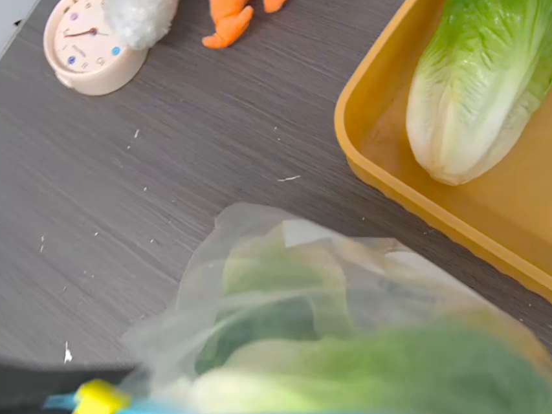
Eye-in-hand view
Prompt: How distant is the spot at (x=193, y=45) from the spot at (x=505, y=243)? Give it in cm. Round it. Just the number.
Response: 38

Prompt: How distant is the spot at (x=307, y=109) from the spot at (x=387, y=223)? Give it in cm. Round it. Just the number.
Response: 14

Prompt: How distant is the spot at (x=318, y=127) from the spot at (x=485, y=167)? Give it in cm. Round it. Just the number.
Response: 16

Prompt: Which is nearest the camera out of the spot at (x=193, y=45) and the spot at (x=485, y=167)?
Response: spot at (x=485, y=167)

Prompt: What depth would a depth sensor at the camera report for the spot at (x=387, y=223)? Give it in cm. Round it. Just the number.
Response: 43

Prompt: From the camera's point of view, how much farther is the spot at (x=307, y=109) than the spot at (x=505, y=243)? Give it in cm. Round it. Just the number.
Response: 7

